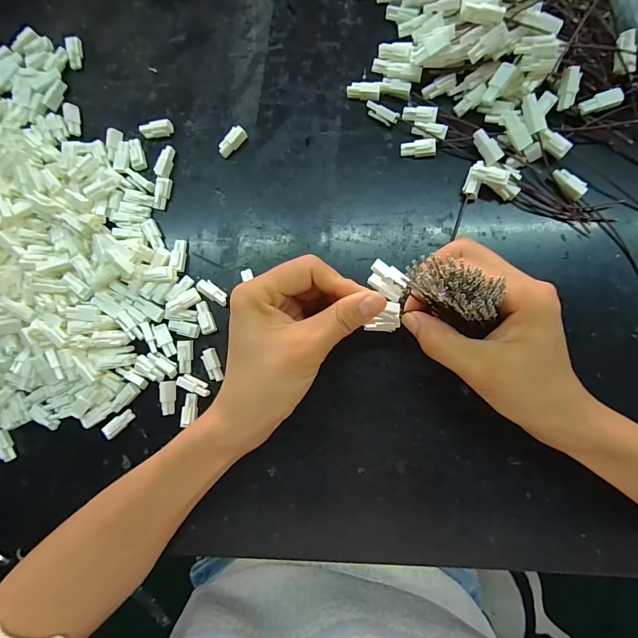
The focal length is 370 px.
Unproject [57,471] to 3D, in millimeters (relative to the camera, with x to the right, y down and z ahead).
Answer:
(-212, 123, 302)

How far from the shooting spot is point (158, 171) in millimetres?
298

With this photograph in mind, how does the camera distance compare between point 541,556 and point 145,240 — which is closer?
point 541,556

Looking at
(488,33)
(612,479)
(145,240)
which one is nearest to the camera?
(612,479)

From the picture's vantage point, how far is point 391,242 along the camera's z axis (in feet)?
0.91

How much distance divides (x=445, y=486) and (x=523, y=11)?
317 millimetres

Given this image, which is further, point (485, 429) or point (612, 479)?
point (485, 429)

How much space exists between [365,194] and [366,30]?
133 mm

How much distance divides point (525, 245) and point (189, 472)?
0.27 metres

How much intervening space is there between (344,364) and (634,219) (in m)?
0.23

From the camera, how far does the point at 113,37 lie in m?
0.33

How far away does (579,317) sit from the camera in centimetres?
26.2

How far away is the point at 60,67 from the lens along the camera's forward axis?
12.72 inches

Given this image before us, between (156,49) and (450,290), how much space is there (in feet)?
1.07

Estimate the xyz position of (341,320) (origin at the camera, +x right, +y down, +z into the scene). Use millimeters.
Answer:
(12, 1, 211)

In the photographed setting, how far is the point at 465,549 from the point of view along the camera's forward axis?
10.00 inches

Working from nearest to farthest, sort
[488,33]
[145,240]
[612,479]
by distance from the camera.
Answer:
[612,479] → [488,33] → [145,240]

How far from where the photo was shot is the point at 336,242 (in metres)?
0.28

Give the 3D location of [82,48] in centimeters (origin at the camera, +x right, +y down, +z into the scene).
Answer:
(-20.8, -23.7, 32.7)

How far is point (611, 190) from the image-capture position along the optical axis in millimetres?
261

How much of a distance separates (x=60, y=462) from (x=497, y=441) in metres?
0.34

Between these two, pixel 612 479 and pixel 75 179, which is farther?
pixel 75 179

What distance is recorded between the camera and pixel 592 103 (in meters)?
0.26
